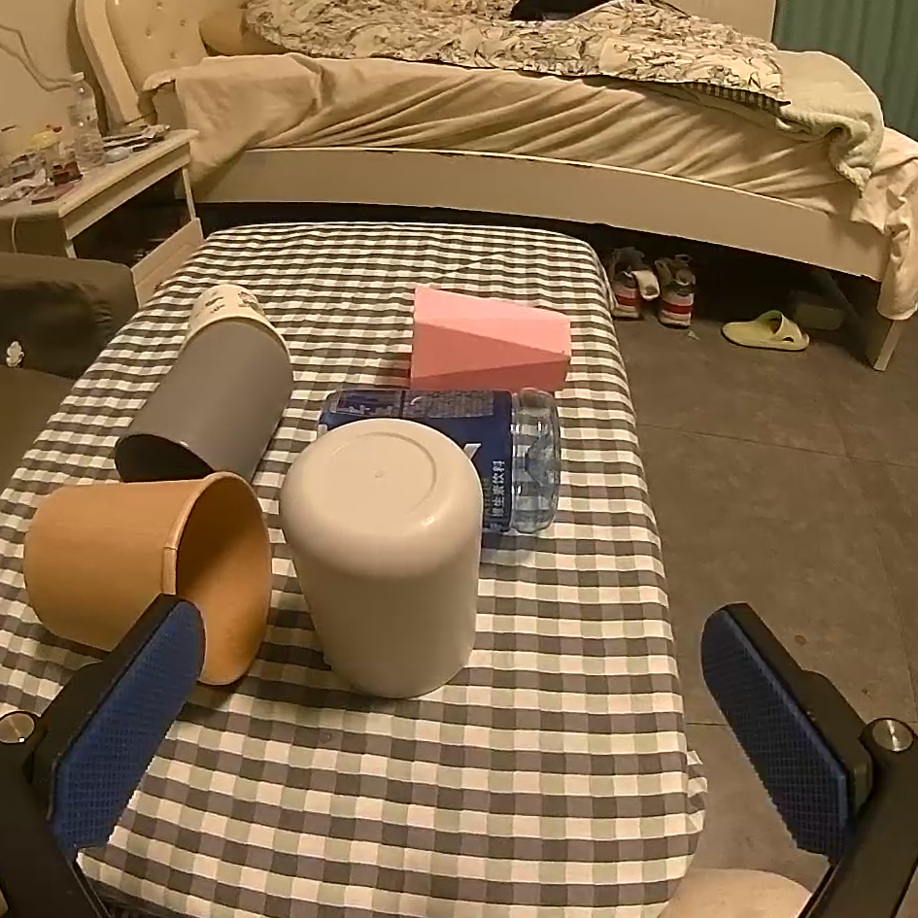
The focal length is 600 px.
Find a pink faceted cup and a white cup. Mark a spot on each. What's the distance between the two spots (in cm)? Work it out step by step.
Pink faceted cup: at (491, 352), depth ~ 34.8 cm
White cup: at (389, 556), depth ~ 17.6 cm
Offset across the image ~ 9.2 cm
Depth offset = 34.8 - 17.6 = 17.2 cm
Distance = sqrt(offset across the image**2 + depth offset**2) = sqrt(9.2**2 + 17.2**2) = 19.5 cm
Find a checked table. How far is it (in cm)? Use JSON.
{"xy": [418, 808], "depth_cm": 19.8}
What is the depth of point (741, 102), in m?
1.003
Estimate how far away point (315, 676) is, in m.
0.241
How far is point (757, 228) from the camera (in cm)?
117.0
